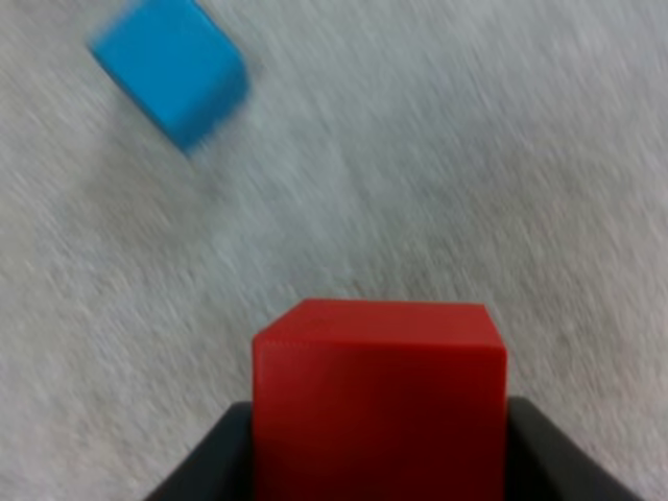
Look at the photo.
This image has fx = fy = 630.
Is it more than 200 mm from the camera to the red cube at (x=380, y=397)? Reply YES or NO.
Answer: NO
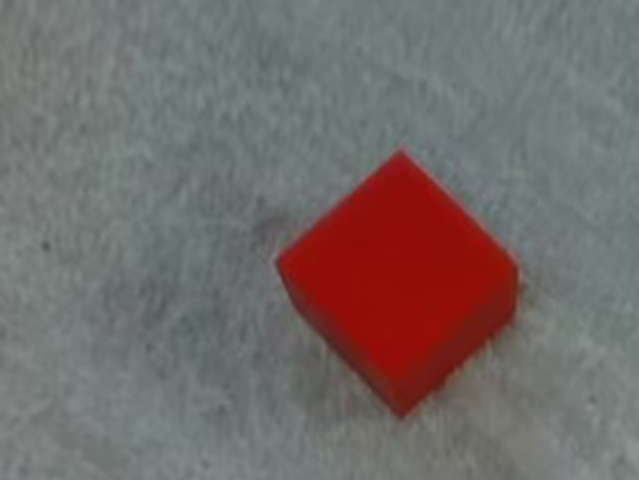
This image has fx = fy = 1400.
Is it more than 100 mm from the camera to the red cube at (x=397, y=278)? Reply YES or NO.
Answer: YES
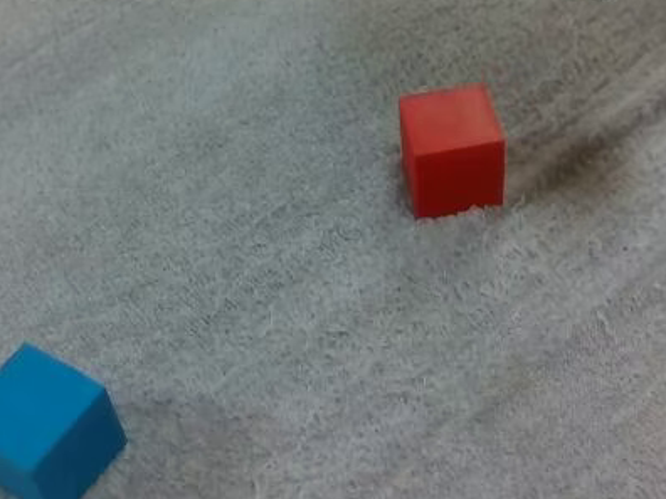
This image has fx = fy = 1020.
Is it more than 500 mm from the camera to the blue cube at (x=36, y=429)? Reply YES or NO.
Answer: NO
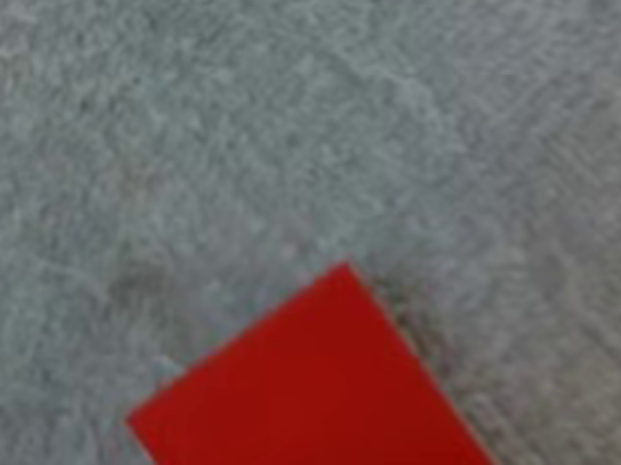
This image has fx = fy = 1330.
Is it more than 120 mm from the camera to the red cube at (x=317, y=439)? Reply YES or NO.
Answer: YES
